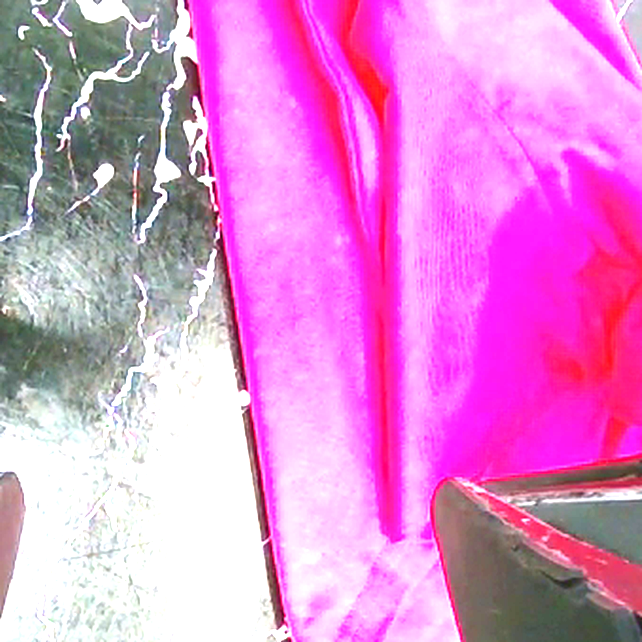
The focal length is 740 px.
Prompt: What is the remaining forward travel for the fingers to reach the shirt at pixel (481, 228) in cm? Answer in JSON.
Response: {"estimate_cm": 15}

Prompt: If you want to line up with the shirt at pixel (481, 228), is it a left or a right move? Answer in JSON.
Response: {"estimate": "right"}

